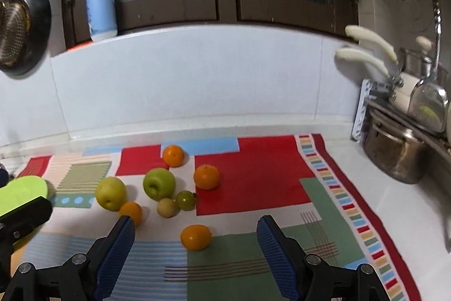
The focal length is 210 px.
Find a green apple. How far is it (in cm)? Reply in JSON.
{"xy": [158, 182], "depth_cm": 28.3}
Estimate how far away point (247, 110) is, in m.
0.414
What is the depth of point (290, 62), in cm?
35.5
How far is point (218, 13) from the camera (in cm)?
35.9
